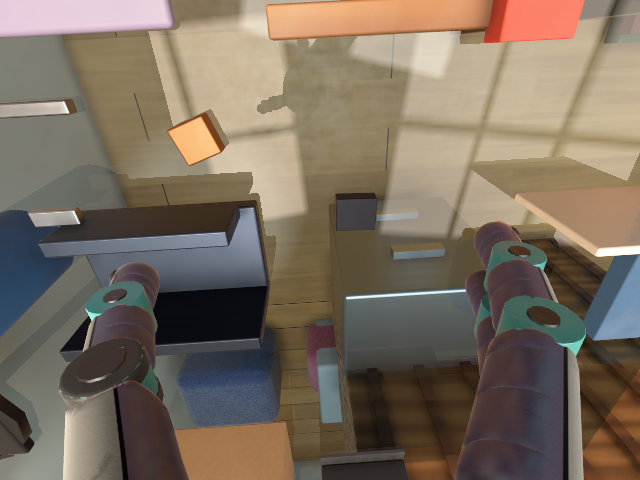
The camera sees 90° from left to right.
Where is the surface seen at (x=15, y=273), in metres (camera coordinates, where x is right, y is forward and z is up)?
(-0.257, 0.272, -0.028)

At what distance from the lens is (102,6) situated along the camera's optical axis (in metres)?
0.232

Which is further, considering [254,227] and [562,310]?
[254,227]

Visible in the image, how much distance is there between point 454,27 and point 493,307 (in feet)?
0.821

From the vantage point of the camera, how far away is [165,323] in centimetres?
31.2

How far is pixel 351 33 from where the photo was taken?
24.4 cm

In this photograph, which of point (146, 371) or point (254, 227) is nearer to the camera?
point (146, 371)

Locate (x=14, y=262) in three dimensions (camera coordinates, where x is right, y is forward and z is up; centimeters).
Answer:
(-26.0, 27.4, -1.9)

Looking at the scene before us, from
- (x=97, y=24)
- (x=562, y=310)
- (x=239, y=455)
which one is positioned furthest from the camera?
(x=239, y=455)

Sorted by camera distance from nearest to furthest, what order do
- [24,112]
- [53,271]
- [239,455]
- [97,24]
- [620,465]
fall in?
[97,24]
[24,112]
[53,271]
[239,455]
[620,465]

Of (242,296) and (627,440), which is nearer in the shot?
(242,296)

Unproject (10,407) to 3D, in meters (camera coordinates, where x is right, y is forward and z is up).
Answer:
(-0.443, 0.462, -0.240)

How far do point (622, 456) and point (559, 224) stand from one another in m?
0.628

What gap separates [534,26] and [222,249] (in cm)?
31.6

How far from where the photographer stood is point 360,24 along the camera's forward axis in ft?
0.792

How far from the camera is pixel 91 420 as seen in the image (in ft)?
0.199

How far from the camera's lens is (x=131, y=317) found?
8.9 centimetres

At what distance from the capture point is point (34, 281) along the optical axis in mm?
289

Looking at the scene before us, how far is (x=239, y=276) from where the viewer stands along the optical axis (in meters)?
0.349

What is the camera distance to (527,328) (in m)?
0.065

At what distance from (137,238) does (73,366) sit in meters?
0.207

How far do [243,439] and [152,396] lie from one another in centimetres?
51.4

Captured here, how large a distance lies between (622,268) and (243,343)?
428mm
